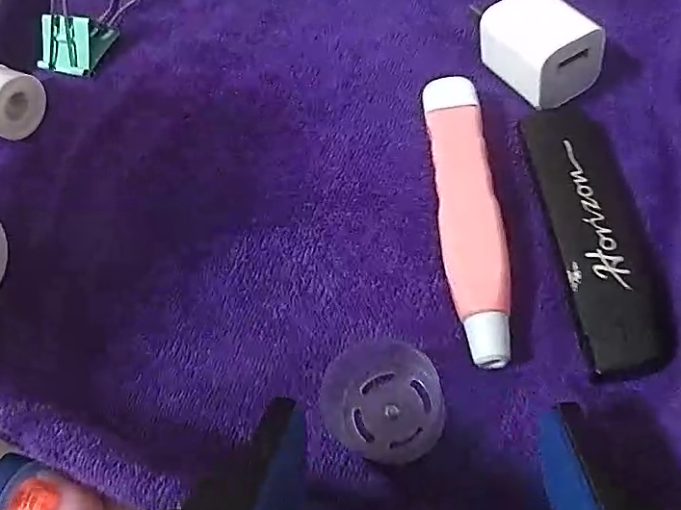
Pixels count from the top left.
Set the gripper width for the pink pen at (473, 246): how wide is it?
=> ~1.6 centimeters
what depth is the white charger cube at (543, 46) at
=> ~15.9 centimeters
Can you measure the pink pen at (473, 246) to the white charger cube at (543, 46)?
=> ~6.3 centimeters
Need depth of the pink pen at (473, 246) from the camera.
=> ~14.8 centimeters
